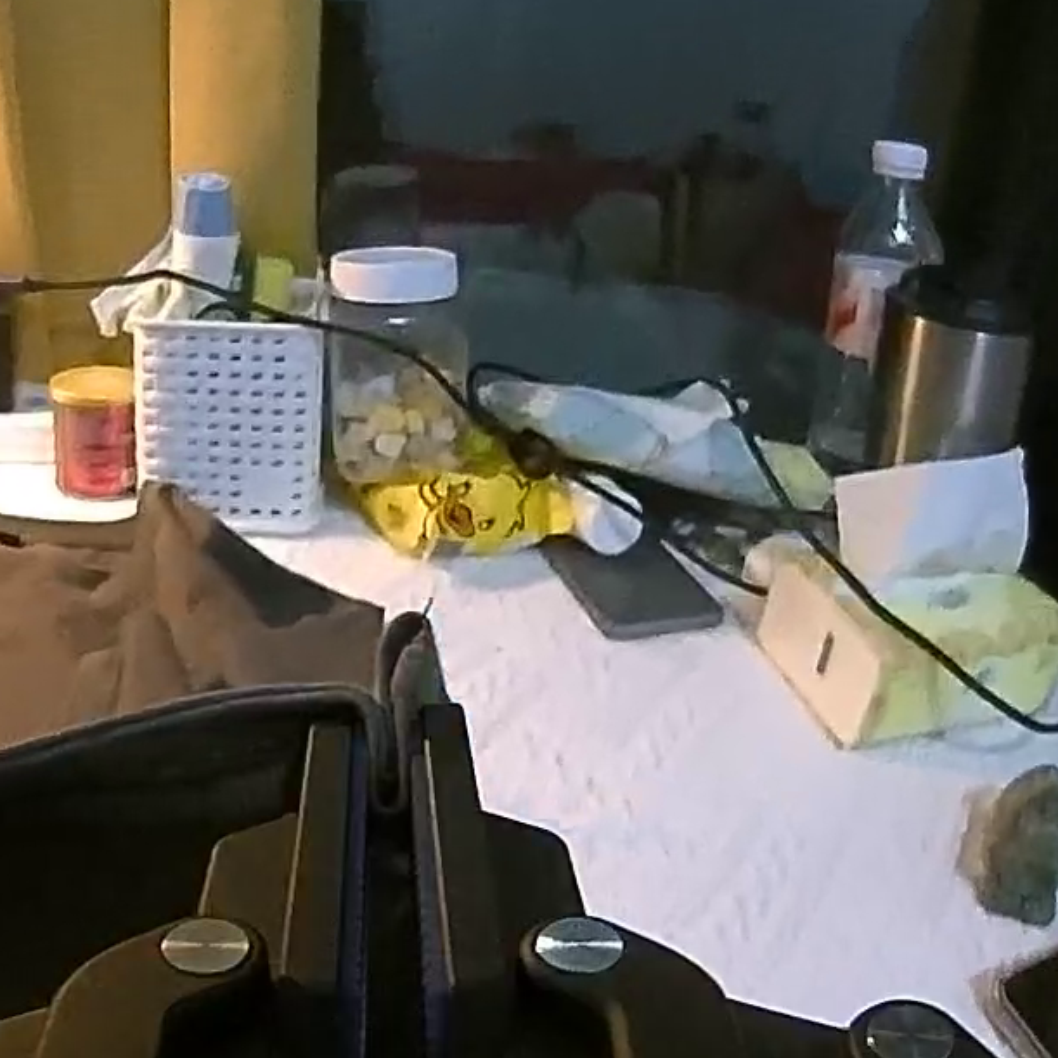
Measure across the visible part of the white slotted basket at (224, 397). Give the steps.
Physical span ≈ 9.4 cm
Edge pixels: (135, 426), (322, 426)
Apparent span = 322 - 135 = 187 px
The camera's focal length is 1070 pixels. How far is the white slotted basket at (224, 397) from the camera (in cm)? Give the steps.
Distance = focal length * physical span / apparent span = 1070 * 9.4 / 187 = 53.8 cm
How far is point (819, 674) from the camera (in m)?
0.411
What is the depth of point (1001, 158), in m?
0.752
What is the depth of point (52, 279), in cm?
62.0
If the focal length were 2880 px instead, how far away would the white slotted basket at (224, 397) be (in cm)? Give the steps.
Distance = focal length * physical span / apparent span = 2880 * 9.4 / 187 = 144.8 cm
